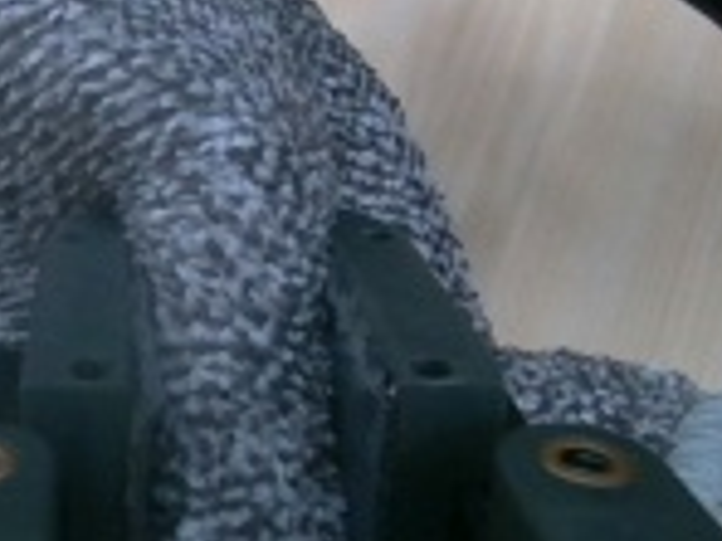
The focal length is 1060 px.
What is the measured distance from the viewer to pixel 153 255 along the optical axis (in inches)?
3.40

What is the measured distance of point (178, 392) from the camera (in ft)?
0.27

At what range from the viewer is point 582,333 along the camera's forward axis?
226 millimetres

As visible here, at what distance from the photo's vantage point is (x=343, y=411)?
0.08 metres

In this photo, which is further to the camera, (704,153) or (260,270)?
(704,153)

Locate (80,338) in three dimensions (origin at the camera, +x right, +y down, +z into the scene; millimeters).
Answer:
(-20, 5, 74)

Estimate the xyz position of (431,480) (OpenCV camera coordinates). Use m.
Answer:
(0.004, 0.014, 0.075)

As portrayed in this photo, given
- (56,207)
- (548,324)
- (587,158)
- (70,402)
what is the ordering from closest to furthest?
(70,402), (56,207), (548,324), (587,158)

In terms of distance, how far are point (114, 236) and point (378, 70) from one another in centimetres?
17.6

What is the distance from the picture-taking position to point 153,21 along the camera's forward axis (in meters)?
0.09

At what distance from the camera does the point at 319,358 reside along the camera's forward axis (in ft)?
0.28

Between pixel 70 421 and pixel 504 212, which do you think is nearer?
pixel 70 421

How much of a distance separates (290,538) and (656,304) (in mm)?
169

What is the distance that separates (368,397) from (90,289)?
0.02 meters

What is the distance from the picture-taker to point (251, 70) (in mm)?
95

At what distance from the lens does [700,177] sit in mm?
260

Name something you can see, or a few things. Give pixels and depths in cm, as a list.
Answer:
- grey knitted cloth (17, 56): 8.7 cm

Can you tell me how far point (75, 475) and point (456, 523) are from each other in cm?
2.6
